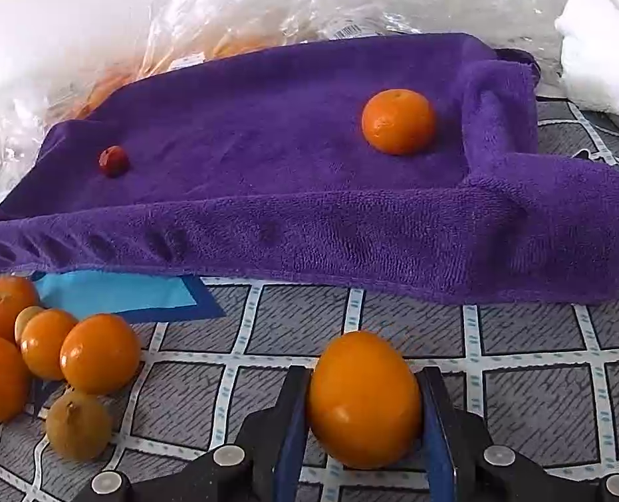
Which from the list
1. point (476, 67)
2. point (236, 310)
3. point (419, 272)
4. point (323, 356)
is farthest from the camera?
point (476, 67)

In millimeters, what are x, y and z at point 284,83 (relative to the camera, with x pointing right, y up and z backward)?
(-23, 135, -311)

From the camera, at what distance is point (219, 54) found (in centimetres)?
36.0

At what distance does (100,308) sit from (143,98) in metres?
0.24

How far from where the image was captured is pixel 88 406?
5.02 inches

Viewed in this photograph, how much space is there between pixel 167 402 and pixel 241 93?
0.858 ft

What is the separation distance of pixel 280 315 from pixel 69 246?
0.14m

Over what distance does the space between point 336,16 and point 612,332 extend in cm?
32.8

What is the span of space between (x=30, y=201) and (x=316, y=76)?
24.3cm

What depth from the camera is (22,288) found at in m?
0.19

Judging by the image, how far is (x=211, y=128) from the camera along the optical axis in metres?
0.29

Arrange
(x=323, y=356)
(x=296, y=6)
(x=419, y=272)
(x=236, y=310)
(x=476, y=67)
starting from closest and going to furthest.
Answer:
(x=323, y=356), (x=419, y=272), (x=236, y=310), (x=476, y=67), (x=296, y=6)

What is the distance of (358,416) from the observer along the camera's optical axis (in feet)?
0.31

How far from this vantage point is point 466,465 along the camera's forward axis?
0.07m

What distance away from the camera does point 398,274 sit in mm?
146

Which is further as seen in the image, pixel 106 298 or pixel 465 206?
pixel 106 298

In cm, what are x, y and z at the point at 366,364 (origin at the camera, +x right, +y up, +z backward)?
(1.5, -3.0, -10.3)

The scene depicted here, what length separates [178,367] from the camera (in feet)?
0.50

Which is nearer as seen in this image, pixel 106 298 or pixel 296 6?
pixel 106 298

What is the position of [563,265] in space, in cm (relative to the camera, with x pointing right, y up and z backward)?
(8.6, -0.4, -12.0)

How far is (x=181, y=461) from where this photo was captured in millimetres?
122

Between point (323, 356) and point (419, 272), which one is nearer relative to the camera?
point (323, 356)

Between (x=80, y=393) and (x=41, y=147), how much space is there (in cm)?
27.1
